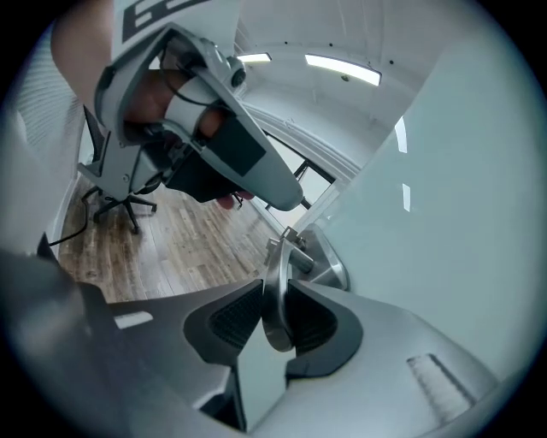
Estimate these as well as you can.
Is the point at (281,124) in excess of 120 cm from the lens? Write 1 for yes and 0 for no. 1
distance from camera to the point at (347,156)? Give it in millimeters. 2246 mm
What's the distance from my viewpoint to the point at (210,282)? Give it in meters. 1.021 m
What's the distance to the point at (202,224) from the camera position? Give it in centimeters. 148.4 cm
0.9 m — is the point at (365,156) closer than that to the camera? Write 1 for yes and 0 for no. 0
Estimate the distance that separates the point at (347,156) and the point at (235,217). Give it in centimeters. 247.2 cm
